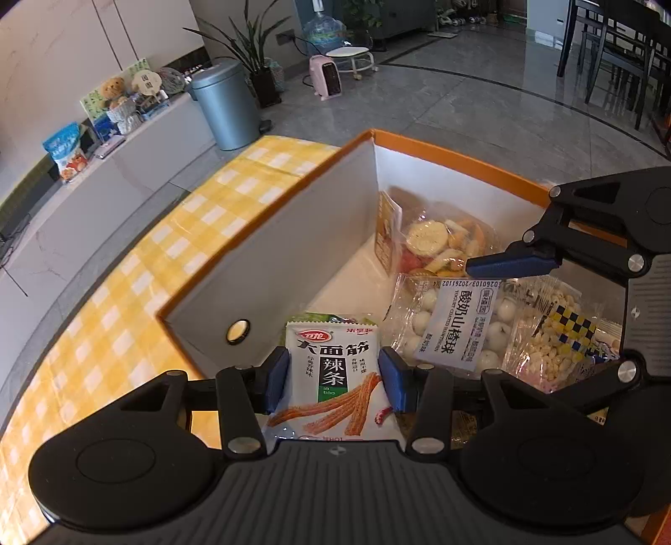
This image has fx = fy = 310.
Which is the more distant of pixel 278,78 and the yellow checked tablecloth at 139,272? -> Pixel 278,78
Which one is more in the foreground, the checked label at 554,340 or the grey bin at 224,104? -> The checked label
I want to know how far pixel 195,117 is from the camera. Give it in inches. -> 46.5 in
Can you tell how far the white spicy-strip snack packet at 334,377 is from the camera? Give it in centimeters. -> 13.4 cm
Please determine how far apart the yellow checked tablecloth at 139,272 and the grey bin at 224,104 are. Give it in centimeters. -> 111.9 cm
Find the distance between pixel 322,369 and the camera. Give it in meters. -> 0.136 m
